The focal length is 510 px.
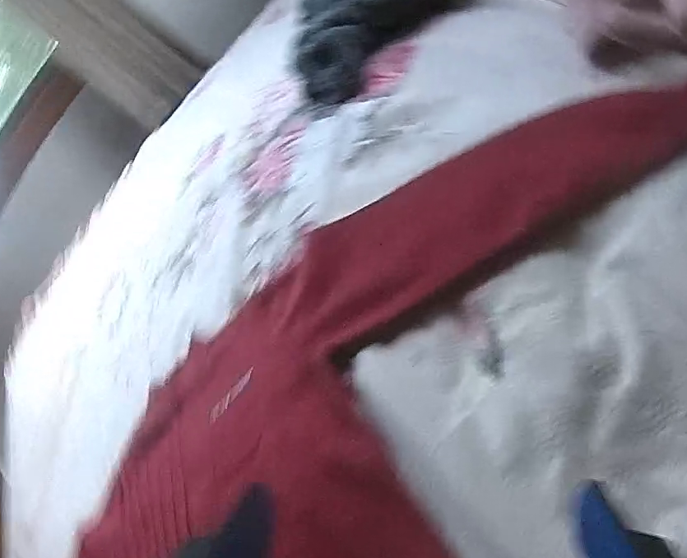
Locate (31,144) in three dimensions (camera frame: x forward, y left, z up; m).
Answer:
(1.732, 1.280, 0.593)

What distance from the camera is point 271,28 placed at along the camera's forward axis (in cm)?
118.1

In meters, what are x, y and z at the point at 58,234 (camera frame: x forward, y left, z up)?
(1.941, 1.239, 0.239)

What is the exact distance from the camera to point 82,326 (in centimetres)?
109.7

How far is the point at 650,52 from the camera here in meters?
0.38

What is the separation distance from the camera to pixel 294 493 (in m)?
0.38

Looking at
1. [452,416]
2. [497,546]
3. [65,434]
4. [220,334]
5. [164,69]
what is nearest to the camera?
[497,546]

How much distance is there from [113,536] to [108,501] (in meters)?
0.06

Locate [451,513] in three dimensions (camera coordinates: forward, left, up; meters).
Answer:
(0.292, -0.066, -0.148)

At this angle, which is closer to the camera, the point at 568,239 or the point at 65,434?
the point at 568,239

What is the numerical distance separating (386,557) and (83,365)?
0.90 metres

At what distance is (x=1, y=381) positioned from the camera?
2.07 metres

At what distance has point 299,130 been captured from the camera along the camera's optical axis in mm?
739

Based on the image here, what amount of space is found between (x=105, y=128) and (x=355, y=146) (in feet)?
5.43

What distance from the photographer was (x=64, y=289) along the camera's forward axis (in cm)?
130.7

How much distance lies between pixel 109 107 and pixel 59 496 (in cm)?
154.6

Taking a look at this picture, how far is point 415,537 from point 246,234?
49.5 centimetres

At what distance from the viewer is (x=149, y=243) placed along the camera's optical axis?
39.88 inches

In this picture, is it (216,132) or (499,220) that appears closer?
(499,220)

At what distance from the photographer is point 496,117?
466mm

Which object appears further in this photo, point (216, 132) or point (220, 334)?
point (216, 132)

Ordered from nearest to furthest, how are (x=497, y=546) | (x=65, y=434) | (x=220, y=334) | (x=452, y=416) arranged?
1. (x=497, y=546)
2. (x=452, y=416)
3. (x=220, y=334)
4. (x=65, y=434)

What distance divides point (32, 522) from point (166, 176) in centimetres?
81.5
